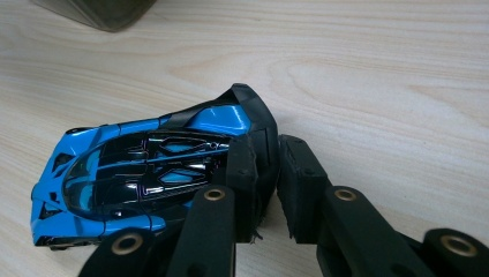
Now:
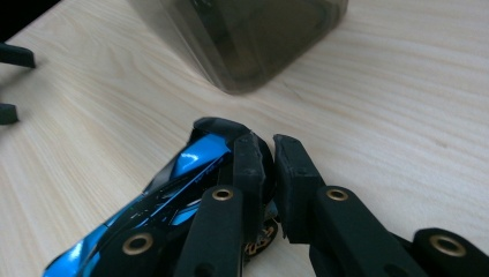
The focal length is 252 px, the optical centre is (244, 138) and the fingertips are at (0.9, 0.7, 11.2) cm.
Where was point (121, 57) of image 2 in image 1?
[8, 31]
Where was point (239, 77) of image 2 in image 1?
[119, 17]
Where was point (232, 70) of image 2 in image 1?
[112, 14]
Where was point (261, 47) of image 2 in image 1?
out of view
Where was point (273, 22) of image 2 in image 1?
out of view
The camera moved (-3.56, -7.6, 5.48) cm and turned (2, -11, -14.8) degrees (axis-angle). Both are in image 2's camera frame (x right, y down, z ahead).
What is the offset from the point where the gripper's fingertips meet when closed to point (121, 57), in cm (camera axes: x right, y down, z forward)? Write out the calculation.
Match in image 1: (8, 31)
Lens distortion: small
Corrected for the turn = (8, 31) rotated by (-2, 11, 14.8) degrees = (115, 11)
Disparity in y = 11 - 57 = -46 px
Pixels from centre = 11 - 138 = -127 px
Depth = (focal length * move down - pixels from centre * move ahead) / disparity = (252 * (-7.6) - (-127) * 5.48) / (-46) = (-1915.2 - (-695.96)) / (-46) = -1219.24 / (-46) = 26.5 cm
Right of the camera = (x - centre x) * depth / focal length = (121 - 244) * 26.5 / 252 = -12.9 cm
Down from the camera = (y - centre y) * depth / focal length = (57 - 138) * 26.5 / 252 = -8.5 cm
Offset = (right, down, depth) - fingertips = (-12.9, -8.5, 26.5) - (0.9, 0.7, 11.2) = (-13.8, -9.2, 15.3) cm
Between the fingers? no
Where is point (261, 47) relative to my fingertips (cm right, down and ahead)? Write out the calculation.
Match in image 1: out of view, so can't triangulate
Depth ≈ 15.9 cm
Right of the camera = (x - centre x) * depth / focal length = (261 - 244) * 15.9 / 252 = 1.1 cm
Down from the camera = (y - centre y) * depth / focal length = (47 - 138) * 15.9 / 252 = -5.7 cm
Offset = (right, down, depth) - fingertips = (1.1, -5.7, 15.9) - (0.9, 0.7, 11.2) = (0.2, -6.4, 4.7) cm
Between the fingers? no
